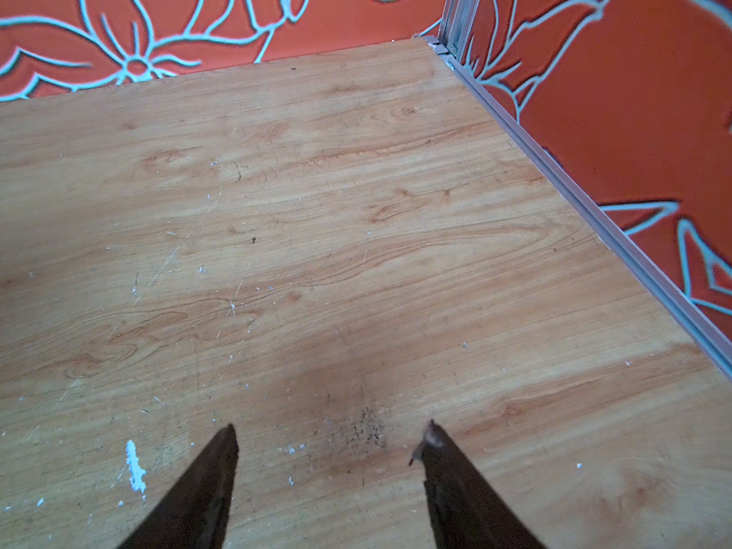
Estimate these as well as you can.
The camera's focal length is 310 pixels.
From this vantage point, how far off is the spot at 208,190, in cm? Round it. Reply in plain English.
27 centimeters.
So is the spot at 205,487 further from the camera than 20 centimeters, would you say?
No.
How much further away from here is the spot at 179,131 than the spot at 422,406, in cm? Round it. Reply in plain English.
Estimated 11 centimeters.
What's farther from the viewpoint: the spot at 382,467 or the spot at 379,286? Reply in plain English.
The farther one is the spot at 379,286.
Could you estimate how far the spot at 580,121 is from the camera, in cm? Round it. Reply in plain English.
Around 37 centimeters.
